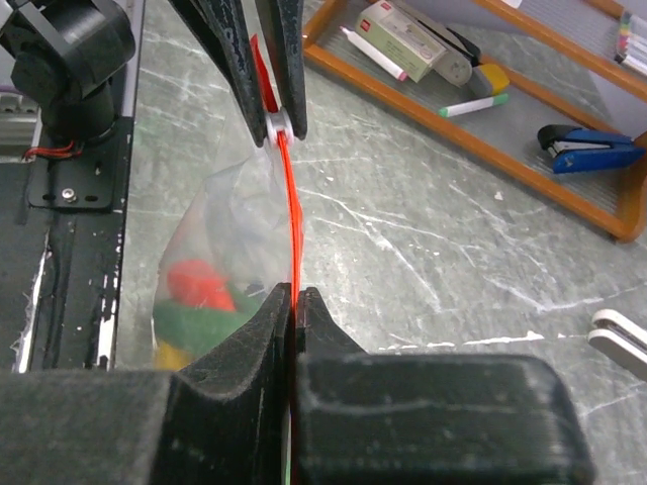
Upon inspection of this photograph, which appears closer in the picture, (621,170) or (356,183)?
(356,183)

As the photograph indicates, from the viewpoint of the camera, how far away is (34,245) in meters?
0.37

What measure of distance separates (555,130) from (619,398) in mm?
328

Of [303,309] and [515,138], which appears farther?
[515,138]

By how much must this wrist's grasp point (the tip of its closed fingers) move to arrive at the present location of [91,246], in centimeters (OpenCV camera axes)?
(-19.9, -1.5, 23.8)

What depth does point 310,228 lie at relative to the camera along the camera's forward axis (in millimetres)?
459

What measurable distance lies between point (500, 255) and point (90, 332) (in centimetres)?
43.3

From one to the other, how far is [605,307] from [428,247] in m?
0.23

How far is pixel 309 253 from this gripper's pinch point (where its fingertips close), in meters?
0.30

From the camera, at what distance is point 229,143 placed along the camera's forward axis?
1.558 feet

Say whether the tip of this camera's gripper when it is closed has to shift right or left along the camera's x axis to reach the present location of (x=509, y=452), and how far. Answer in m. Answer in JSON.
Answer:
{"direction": "right", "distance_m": 0.022}

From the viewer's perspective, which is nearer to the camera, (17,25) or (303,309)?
(303,309)

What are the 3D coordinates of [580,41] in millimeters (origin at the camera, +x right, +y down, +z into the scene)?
(276, -215, 470)

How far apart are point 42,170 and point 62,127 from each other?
0.04 m

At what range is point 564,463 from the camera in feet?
0.10

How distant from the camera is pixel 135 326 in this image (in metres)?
0.37

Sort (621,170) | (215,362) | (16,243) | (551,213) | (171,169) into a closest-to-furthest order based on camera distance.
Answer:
(215,362)
(16,243)
(171,169)
(551,213)
(621,170)

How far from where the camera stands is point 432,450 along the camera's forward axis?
0.098 ft

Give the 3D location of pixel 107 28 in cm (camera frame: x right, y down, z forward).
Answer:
(-16.6, -16.5, 33.1)

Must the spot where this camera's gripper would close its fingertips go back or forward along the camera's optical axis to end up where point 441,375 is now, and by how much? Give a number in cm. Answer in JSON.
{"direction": "back", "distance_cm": 11.6}

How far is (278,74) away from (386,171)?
0.38 metres

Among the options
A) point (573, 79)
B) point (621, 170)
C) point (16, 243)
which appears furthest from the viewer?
point (573, 79)

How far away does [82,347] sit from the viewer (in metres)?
0.35

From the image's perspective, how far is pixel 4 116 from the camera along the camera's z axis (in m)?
0.41

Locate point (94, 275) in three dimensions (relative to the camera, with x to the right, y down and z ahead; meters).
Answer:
(-0.200, 0.029, 0.378)

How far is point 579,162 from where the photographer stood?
1.868 feet

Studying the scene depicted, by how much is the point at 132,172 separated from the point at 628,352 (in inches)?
21.64
